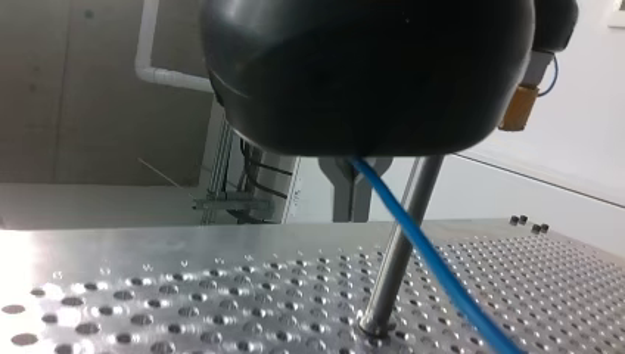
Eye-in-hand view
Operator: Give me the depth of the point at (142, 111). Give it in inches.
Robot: Approximately 92.0 inches.
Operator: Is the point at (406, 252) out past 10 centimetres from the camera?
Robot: Yes.
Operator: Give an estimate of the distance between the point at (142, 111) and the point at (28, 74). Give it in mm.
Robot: Approximately 522 millimetres.
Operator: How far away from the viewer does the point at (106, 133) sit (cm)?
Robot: Approximately 226.1 centimetres.
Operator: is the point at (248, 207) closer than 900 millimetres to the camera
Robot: No.
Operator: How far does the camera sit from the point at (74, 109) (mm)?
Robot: Approximately 2130 millimetres.
